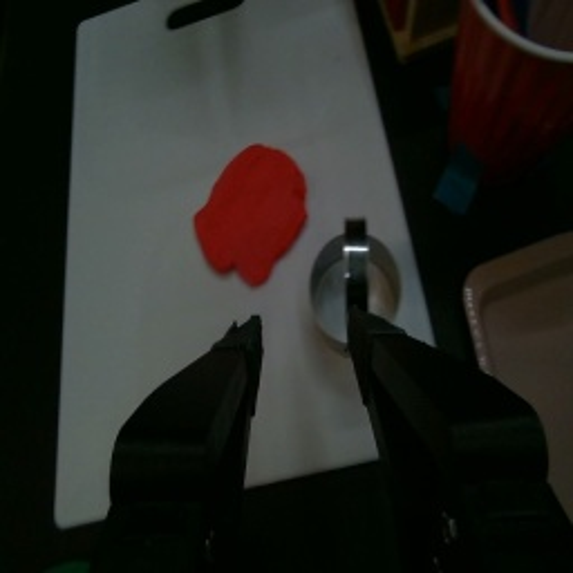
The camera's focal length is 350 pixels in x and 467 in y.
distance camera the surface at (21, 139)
350 mm.

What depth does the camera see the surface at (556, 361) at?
216 mm.

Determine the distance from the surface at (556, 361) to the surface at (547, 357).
5 mm.

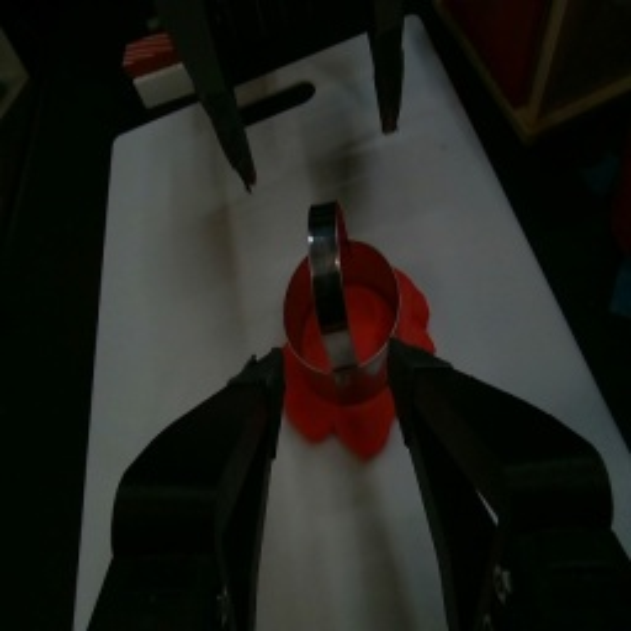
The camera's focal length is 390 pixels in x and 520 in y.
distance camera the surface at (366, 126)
298 mm.

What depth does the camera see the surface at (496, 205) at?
244 mm.

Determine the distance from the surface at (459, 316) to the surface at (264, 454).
143 mm.

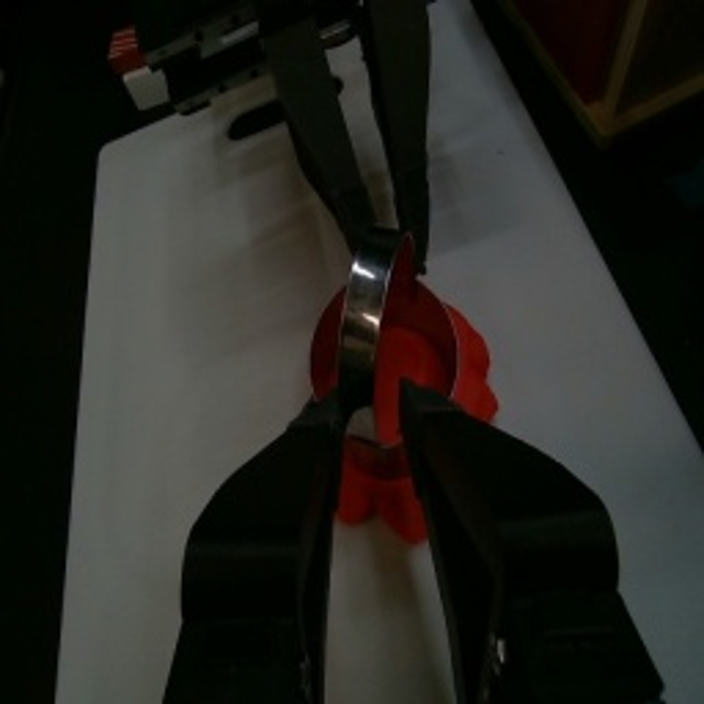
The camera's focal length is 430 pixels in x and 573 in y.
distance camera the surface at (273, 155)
290 mm.

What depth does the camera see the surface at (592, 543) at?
70 mm.

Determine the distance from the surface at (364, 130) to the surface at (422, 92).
129 mm.

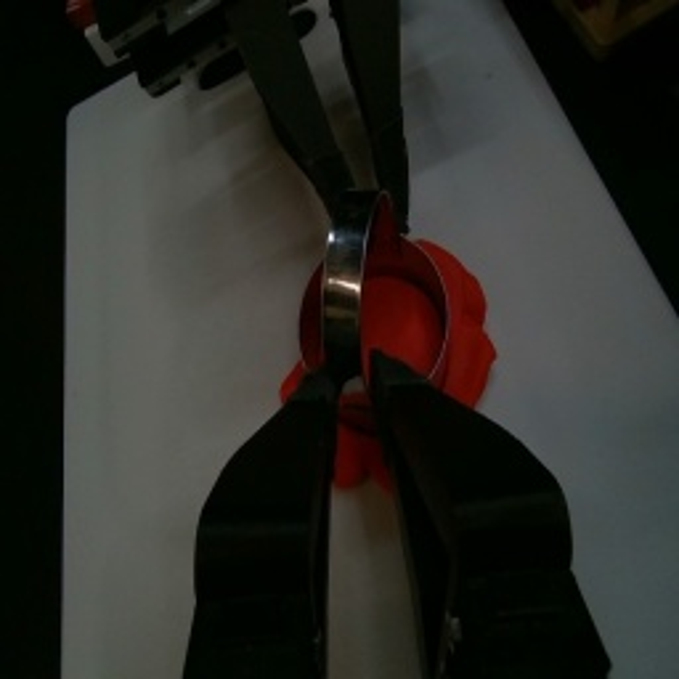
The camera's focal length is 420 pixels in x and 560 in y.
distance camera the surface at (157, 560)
183 mm.

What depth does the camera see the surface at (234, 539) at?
71 mm.

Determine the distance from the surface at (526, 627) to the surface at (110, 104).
321 mm.

